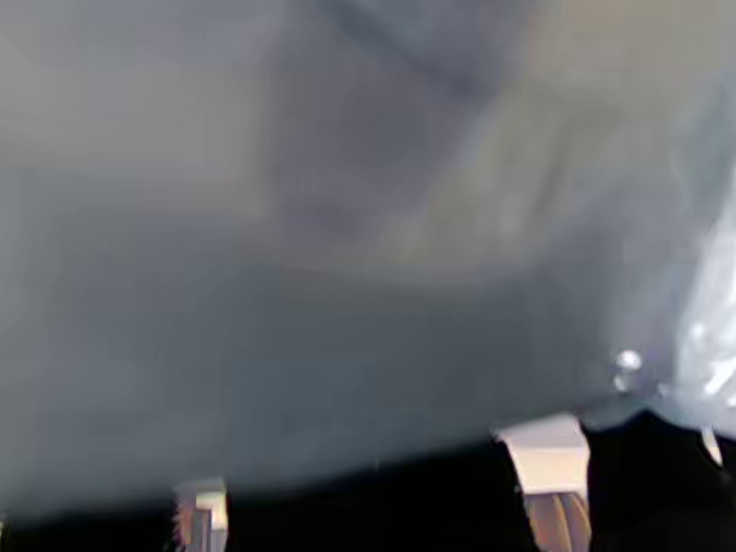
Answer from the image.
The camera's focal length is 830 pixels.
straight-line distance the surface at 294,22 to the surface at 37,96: 2.9 cm.
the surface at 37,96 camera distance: 9.5 cm.
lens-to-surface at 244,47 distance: 9.3 cm.
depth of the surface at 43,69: 9.4 cm.
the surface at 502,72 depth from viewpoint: 9.3 cm.
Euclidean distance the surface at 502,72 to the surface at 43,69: 5.1 cm.
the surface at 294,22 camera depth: 9.1 cm.
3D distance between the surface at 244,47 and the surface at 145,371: 4.2 cm.
